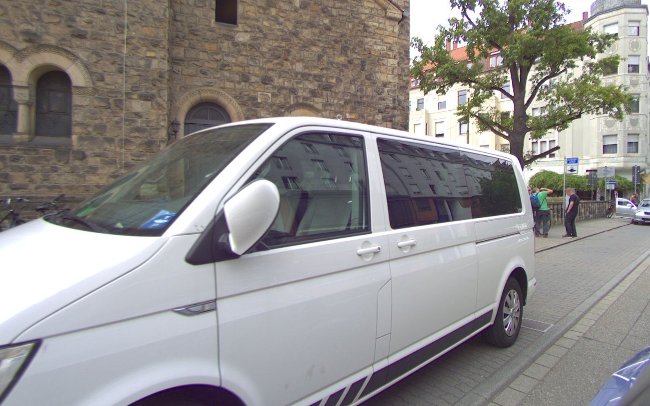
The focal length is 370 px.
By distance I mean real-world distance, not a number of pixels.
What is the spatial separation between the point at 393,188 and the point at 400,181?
64 mm

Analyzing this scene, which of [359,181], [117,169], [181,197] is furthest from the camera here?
[117,169]

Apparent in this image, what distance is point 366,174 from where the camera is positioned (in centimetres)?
226

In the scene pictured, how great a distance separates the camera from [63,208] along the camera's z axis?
193 centimetres

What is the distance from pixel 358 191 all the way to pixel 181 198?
43.1 inches

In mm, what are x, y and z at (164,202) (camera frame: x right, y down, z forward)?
(-684, -4, 1581)

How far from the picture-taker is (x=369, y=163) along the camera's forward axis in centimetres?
226

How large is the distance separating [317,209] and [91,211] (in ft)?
4.37

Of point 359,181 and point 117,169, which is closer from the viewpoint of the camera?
point 359,181

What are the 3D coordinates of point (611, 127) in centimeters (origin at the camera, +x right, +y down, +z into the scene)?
(2720, -689, 3468)

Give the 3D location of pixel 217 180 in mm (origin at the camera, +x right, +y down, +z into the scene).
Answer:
(-454, -93, 1567)

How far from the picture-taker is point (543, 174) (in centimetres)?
3886

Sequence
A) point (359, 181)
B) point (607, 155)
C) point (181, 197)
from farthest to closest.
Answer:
point (607, 155)
point (359, 181)
point (181, 197)

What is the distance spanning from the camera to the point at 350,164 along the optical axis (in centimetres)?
233

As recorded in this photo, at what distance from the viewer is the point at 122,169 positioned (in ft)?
8.17

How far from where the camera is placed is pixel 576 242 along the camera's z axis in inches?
451

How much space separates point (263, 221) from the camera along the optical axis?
3.11 meters

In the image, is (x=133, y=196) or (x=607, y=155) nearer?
(x=133, y=196)

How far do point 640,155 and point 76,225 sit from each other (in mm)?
44419

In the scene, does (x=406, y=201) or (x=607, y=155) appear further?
(x=607, y=155)

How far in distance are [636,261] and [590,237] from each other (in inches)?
205

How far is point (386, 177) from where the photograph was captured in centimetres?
238

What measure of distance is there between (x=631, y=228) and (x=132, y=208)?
21181 millimetres
